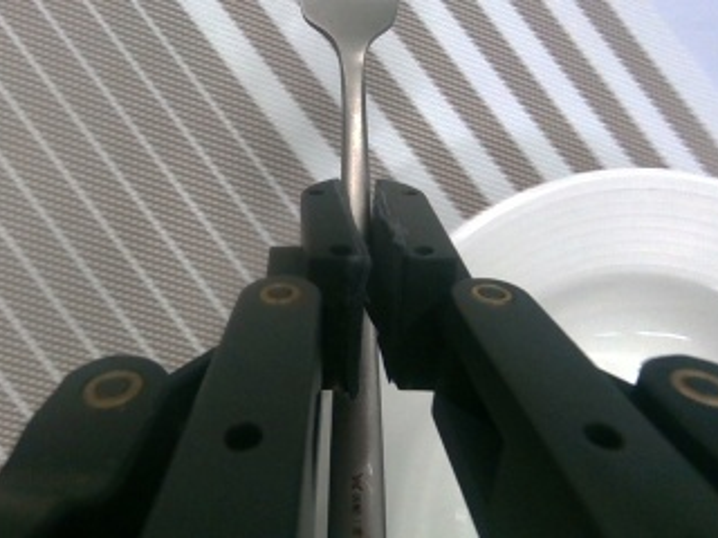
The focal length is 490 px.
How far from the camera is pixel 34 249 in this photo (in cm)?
13.8

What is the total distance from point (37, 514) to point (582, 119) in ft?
0.64

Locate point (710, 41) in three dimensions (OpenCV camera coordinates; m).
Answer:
(0.138, -0.090, 0.200)

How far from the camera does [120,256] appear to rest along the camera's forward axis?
5.63 inches

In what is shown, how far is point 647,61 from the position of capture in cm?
19.3

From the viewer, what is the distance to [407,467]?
0.14 metres

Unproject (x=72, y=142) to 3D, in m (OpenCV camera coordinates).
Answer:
(-0.088, -0.039, 0.143)

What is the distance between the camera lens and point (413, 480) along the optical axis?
0.14 m

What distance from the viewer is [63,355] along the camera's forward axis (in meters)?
0.14

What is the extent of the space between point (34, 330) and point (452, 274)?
0.12 meters

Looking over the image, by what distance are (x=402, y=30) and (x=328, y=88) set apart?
36mm

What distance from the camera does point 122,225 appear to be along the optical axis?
0.14 metres

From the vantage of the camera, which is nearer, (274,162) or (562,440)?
(562,440)

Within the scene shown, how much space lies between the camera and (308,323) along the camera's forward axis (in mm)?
73

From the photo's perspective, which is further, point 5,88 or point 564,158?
point 564,158

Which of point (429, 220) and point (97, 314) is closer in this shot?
point (429, 220)

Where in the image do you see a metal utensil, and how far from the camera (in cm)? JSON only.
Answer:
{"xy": [357, 135], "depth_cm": 11.8}
